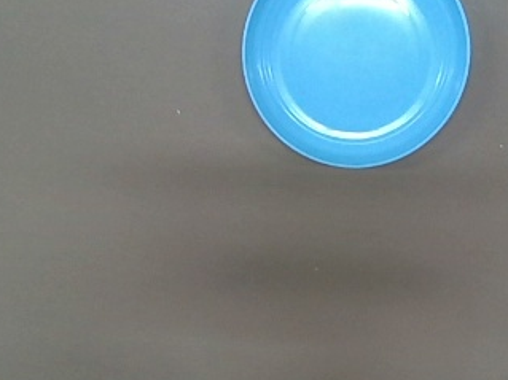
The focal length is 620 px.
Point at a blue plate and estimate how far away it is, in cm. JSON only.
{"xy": [357, 46], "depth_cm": 55.1}
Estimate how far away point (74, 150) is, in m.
0.592
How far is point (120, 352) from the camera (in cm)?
64.7
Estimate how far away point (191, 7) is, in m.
0.551
